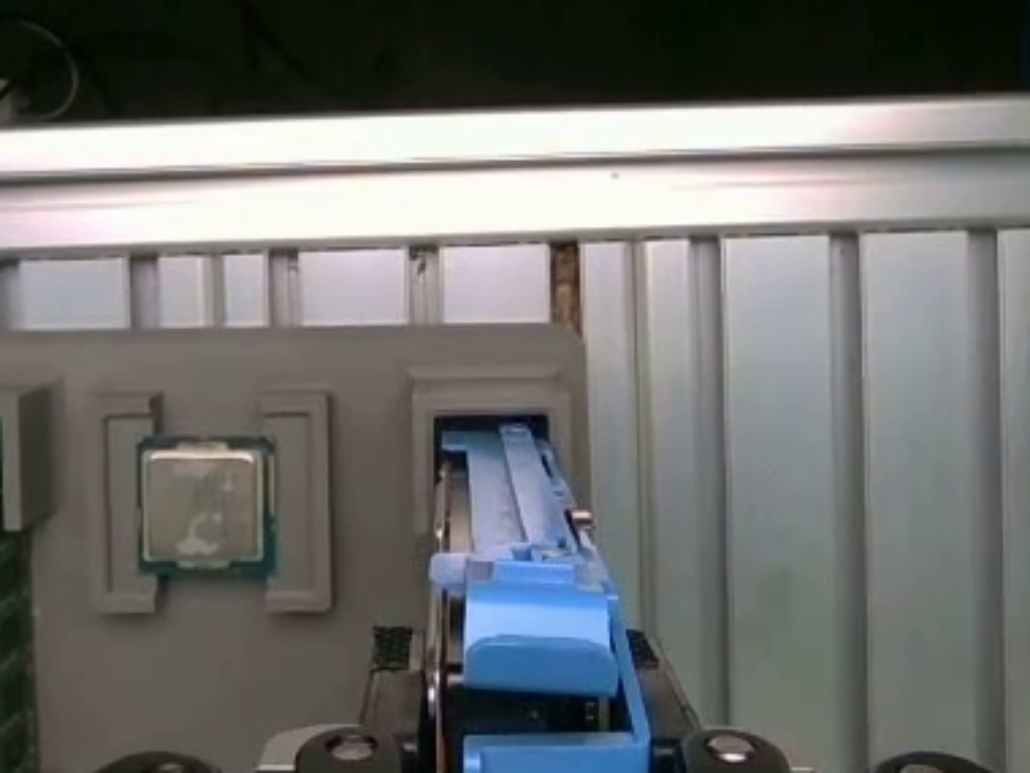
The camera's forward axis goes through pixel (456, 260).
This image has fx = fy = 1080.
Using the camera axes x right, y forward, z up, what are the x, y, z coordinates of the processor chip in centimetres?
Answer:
(-6.7, 28.6, -6.5)
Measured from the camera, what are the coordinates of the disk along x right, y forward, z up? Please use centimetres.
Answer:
(0.8, 18.1, -4.6)
